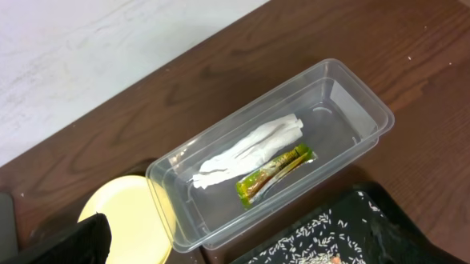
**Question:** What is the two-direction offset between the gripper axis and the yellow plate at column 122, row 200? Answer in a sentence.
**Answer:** Move the gripper 20.7 cm left and 21.9 cm down.

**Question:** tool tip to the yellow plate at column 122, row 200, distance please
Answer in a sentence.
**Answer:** I'd put it at 43.3 cm.

